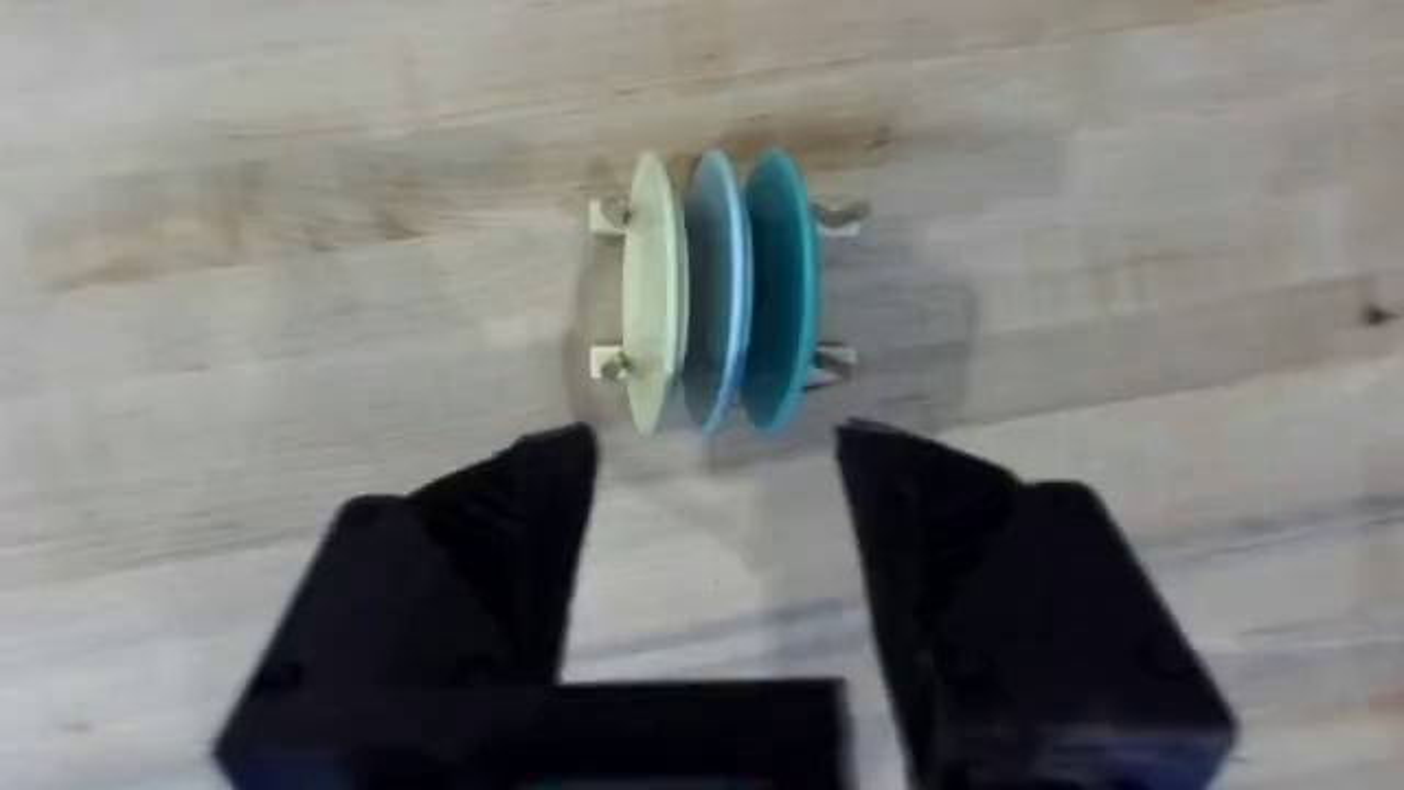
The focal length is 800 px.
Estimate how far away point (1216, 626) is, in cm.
43.1
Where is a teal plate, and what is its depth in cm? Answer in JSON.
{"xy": [777, 198], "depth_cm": 30.2}
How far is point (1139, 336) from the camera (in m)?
0.408
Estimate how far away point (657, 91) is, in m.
0.377
